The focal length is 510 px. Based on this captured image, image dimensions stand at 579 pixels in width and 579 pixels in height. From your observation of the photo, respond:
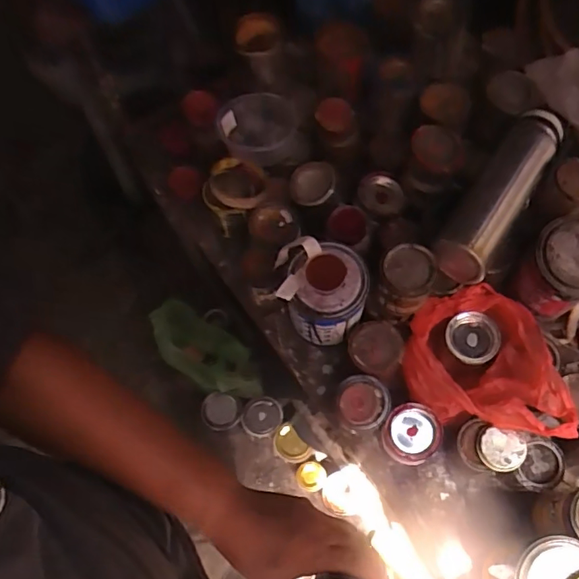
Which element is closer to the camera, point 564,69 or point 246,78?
point 564,69

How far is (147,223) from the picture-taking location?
168.8 centimetres

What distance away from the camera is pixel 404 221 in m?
0.726

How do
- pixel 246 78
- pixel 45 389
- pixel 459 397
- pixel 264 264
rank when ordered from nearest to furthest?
pixel 45 389 → pixel 459 397 → pixel 264 264 → pixel 246 78

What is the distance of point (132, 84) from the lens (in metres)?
1.230

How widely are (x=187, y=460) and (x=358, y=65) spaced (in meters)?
0.638

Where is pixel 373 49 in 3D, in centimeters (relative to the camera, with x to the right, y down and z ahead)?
(13.2, -34.4, 80.2)

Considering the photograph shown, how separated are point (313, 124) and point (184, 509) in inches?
22.23

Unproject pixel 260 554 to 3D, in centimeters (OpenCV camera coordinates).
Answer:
(-2.4, 23.0, 41.0)

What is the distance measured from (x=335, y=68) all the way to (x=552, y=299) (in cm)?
47.7

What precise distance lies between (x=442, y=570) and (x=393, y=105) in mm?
640

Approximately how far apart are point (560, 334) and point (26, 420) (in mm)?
673

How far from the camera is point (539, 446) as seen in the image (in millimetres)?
583

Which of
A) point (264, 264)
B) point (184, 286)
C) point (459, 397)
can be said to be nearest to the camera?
point (459, 397)

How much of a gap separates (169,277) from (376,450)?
3.650 ft

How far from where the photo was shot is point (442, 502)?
633 mm

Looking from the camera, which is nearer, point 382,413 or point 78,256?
point 382,413

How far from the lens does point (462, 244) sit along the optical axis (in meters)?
0.608

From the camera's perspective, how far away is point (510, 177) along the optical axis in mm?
636

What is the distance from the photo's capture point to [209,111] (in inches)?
31.82

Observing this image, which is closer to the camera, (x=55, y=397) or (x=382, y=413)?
(x=55, y=397)

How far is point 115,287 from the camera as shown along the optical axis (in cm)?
168.1

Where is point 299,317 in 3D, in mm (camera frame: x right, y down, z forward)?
(17, 41, 655)
